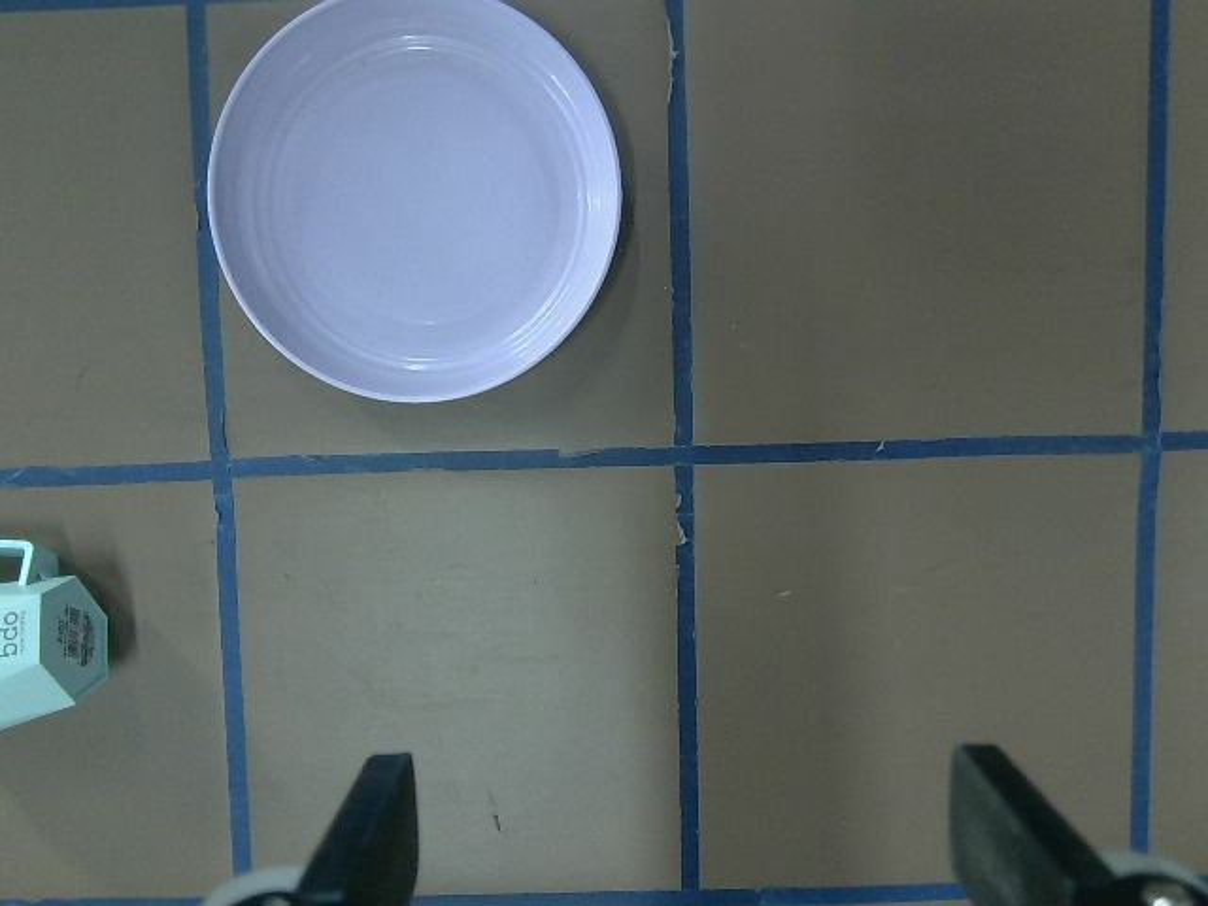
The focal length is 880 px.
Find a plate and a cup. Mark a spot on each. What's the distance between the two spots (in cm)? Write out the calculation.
Plate: pixel (416, 195), depth ≈ 44.8 cm
Cup: pixel (42, 652), depth ≈ 41.0 cm
Offset in the image plane ≈ 28.1 cm
Depth offset = 44.8 - 41.0 = 3.8 cm
Total distance = sqrt(offset in the image plane^2 + depth offset^2) = sqrt(28.1^2 + 3.8^2) = 28.4 cm
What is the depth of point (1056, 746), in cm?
46.6
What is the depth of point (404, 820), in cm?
14.0
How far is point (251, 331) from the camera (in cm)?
45.7
